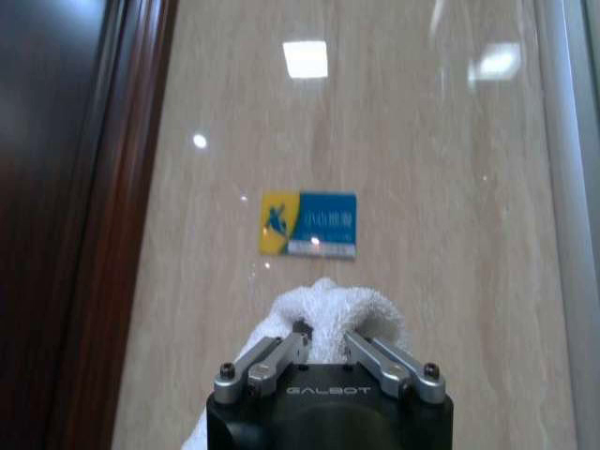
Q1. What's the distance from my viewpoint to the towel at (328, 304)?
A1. 17.8 cm

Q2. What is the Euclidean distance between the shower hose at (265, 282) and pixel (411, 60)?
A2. shower hose not visible

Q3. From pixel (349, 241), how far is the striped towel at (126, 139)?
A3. can't see any striped towel

